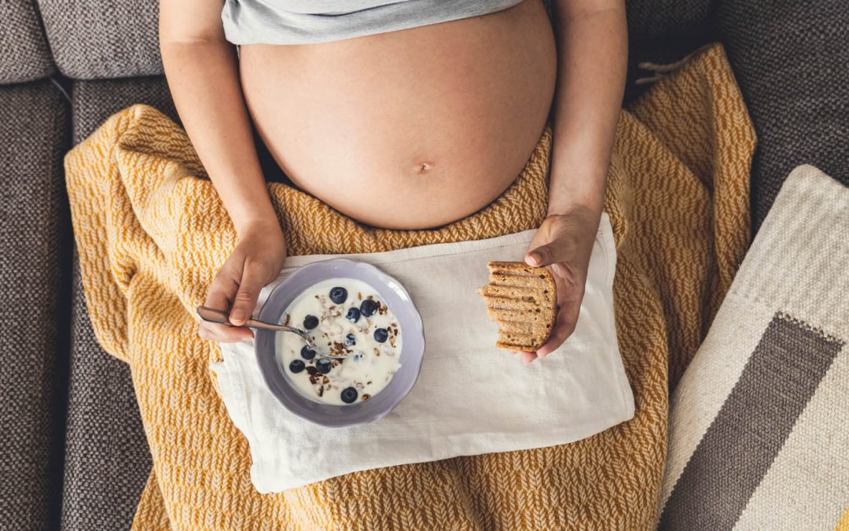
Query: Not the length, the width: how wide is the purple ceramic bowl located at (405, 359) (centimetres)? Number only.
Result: 16.1
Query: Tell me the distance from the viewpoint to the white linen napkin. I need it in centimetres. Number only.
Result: 82.2
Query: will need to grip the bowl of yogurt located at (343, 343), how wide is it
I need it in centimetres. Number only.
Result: 16.2
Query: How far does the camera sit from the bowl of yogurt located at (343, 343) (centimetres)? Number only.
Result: 78.0
